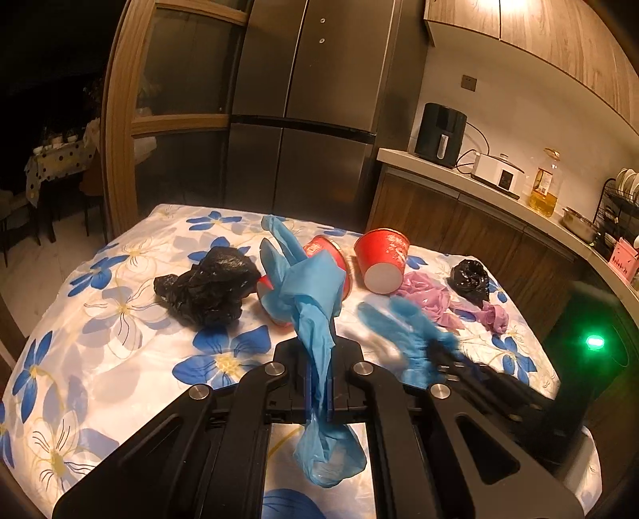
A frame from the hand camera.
<question>Range to the table at 119,319? Round it. Tell me briefly.</question>
<answer>18 centimeters from the camera.</answer>
<question>The spot at 221,368 — depth? Round it. Tell me briefly.</question>
<answer>Around 18 centimeters.</answer>
<question>I want to know how far the spot at 292,120 is from the table at 119,319. Round it. Tell me briefly.</question>
<answer>Roughly 91 centimeters.</answer>
<question>Please compute the straight-line distance between the spot at 227,381 and the spot at 229,231. Round it. Tell me briefly.</question>
<answer>approx 27 centimeters</answer>
<question>Pick the nearer of the spot at 227,381 and the spot at 292,120. Tell me briefly.</question>
<answer>Going with the spot at 227,381.</answer>
